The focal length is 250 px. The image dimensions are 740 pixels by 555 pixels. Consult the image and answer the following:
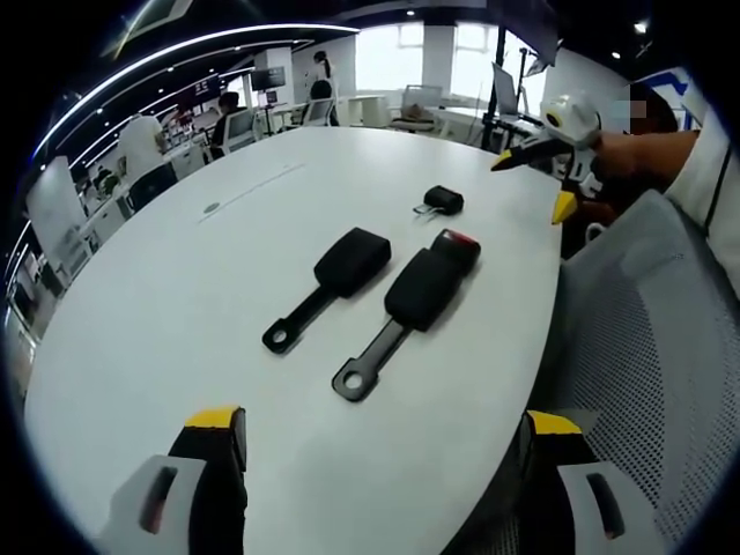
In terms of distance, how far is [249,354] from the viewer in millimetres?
193

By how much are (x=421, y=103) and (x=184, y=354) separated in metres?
3.20

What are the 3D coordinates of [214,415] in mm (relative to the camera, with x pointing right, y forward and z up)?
(-69, 76, -51)

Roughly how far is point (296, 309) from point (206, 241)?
0.23m

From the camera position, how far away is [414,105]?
2200 mm

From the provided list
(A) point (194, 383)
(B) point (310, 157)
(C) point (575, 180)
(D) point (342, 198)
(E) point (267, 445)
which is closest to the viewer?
(E) point (267, 445)

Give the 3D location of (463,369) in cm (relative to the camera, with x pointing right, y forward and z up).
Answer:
(6.8, 18.7, -6.2)

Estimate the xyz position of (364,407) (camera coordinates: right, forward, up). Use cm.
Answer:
(-1.1, 16.8, -8.4)

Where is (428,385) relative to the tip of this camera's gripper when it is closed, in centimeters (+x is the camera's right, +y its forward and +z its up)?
(3.4, 6.3, -1.2)

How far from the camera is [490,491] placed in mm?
119

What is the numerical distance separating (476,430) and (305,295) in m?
0.20

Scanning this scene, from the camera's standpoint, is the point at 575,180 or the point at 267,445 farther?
the point at 575,180

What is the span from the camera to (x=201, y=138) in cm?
167.8

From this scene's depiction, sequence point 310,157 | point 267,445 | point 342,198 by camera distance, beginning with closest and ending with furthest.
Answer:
point 267,445 → point 342,198 → point 310,157

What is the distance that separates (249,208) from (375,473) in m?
0.42

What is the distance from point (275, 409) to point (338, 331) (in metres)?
0.09

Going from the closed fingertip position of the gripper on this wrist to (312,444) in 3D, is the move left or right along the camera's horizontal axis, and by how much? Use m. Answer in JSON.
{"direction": "left", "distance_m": 0.052}

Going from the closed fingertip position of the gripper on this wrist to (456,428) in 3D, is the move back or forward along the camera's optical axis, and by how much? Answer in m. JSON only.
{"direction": "forward", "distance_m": 0.040}

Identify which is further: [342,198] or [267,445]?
[342,198]

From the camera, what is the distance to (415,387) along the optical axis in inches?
7.01

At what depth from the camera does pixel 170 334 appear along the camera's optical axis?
7.70 inches

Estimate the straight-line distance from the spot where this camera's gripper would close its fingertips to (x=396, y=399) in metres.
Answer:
0.06

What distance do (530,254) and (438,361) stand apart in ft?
0.68

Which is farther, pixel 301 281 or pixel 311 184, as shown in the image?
pixel 311 184

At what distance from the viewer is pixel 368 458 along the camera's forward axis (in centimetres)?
14.3

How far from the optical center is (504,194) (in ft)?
1.31

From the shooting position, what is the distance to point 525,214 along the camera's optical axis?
0.35 m
